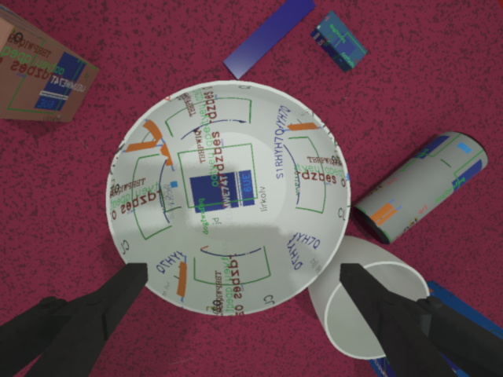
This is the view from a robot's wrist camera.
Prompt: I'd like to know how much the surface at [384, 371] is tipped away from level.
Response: about 90 deg

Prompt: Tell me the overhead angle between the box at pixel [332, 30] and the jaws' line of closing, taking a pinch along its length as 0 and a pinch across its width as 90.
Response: about 41 deg

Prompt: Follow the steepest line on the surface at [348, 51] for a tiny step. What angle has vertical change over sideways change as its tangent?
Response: about 0 deg

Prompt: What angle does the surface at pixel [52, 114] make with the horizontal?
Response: about 90 deg

